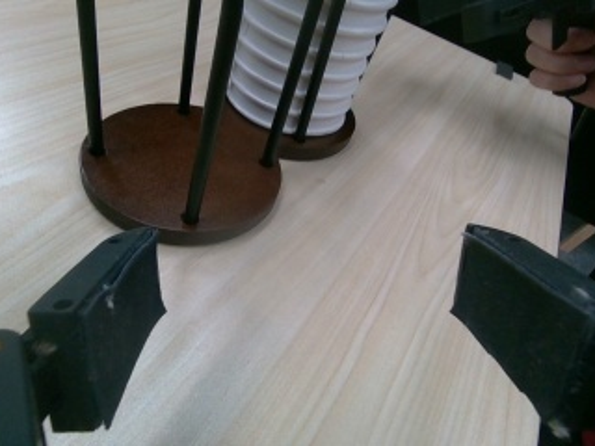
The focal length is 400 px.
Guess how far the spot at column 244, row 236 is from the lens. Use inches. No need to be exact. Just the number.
8
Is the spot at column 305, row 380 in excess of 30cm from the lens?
No
